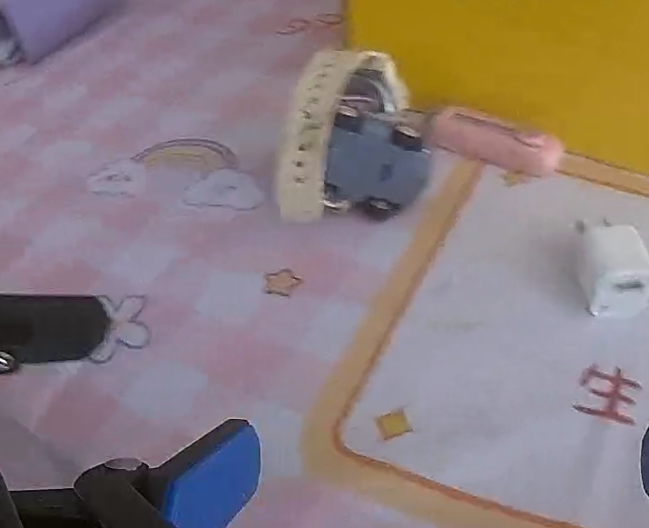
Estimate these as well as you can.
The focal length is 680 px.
The photo places point column 225, row 488 at a depth of 11 cm.
Point column 462, row 104 sits 36 cm from the camera.
As for point column 197, row 49 and point column 439, row 256, the farther away is point column 197, row 49.
In this image, the depth of point column 87, row 453 is roughly 24 cm.
The z-distance from the camera to point column 338, row 246 is 30 cm.
Measured from the camera, point column 439, row 120 is 35 cm away.
Point column 225, row 488 and point column 338, row 246 are 20 cm apart.
